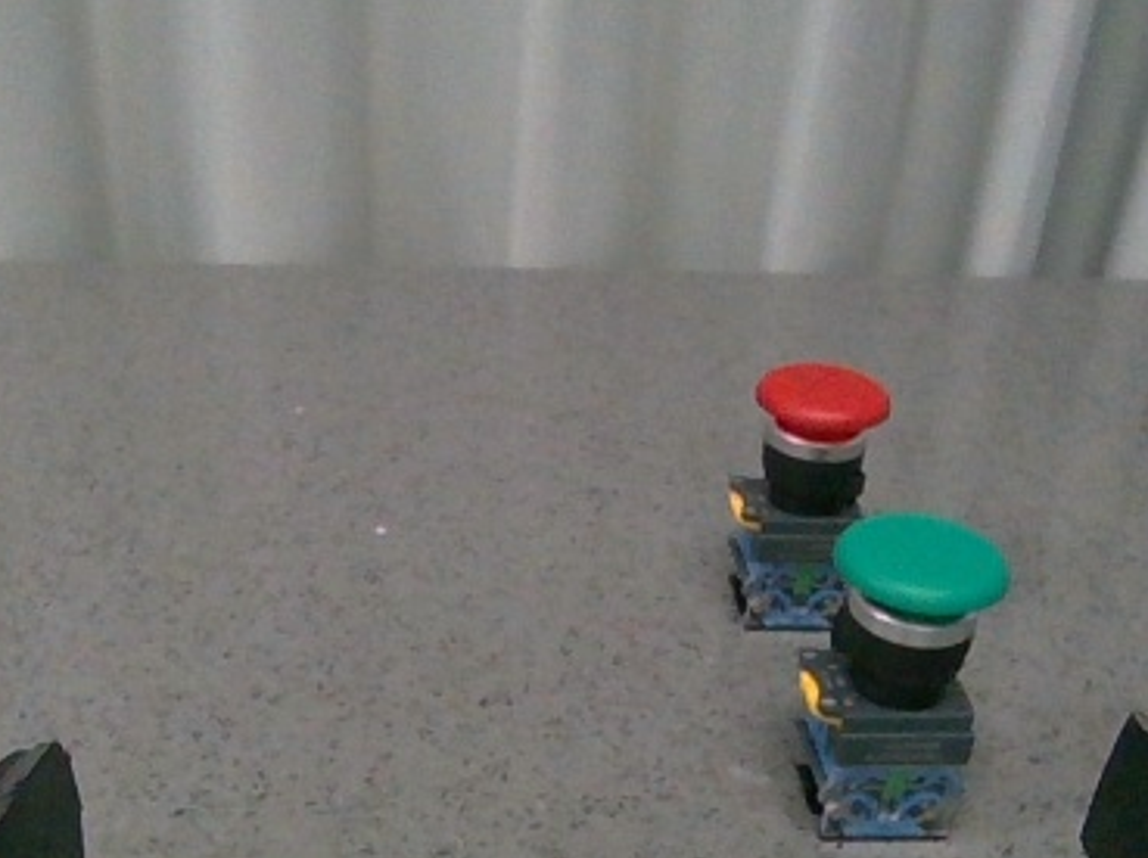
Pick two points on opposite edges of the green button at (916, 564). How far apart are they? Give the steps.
True span ≈ 3.7 cm
Endpoints: (837, 544), (1006, 587)
Span in pixels = sqrt((1006 - 837)^2 + (587 - 544)^2) = 174 px
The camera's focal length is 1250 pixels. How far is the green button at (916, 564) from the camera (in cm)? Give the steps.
Distance from the camera = focal length * true span / span in pixels = 1250 * 3.7 / 174 = 26.6 cm
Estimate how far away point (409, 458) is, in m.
0.478
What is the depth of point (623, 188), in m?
0.677
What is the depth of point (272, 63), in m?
0.636
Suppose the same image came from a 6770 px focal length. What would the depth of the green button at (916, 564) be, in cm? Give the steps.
Distance from the camera = focal length * true span / span in pixels = 6770 * 3.7 / 174 = 144.0 cm
